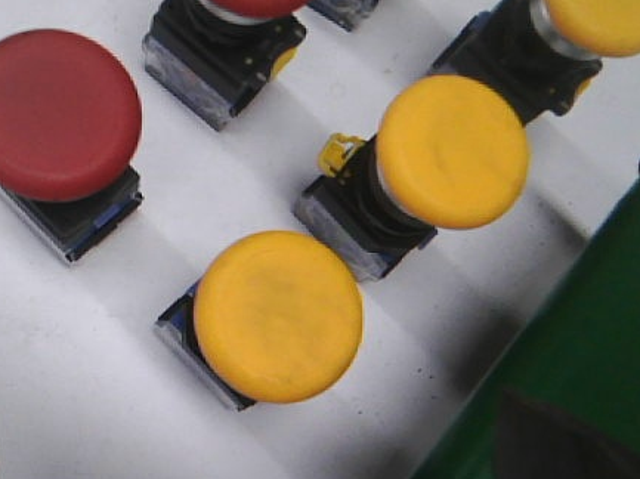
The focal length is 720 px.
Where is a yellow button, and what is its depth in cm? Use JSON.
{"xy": [277, 305], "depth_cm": 15.8}
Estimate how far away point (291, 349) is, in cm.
15.7
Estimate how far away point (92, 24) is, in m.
0.240
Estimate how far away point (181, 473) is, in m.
0.222
